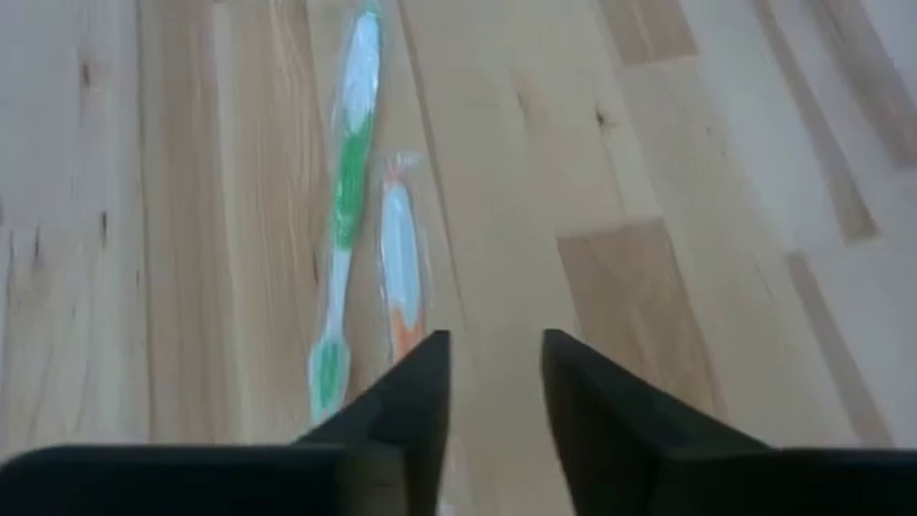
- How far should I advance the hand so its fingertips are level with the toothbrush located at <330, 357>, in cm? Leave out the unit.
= 5.7
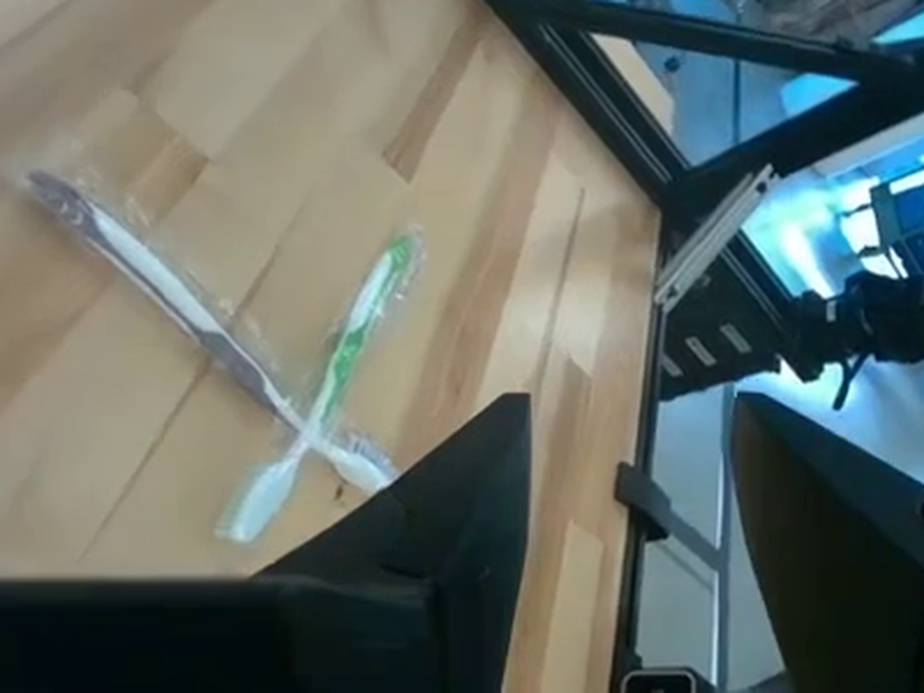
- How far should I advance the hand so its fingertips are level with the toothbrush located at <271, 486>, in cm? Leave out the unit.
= 15.3
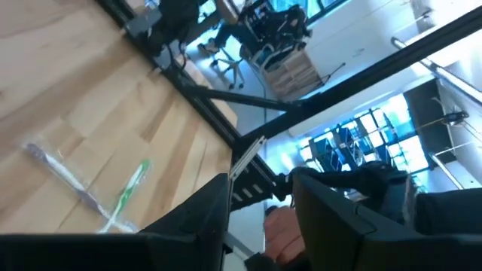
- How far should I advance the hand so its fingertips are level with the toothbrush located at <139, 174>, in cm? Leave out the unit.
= 26.9
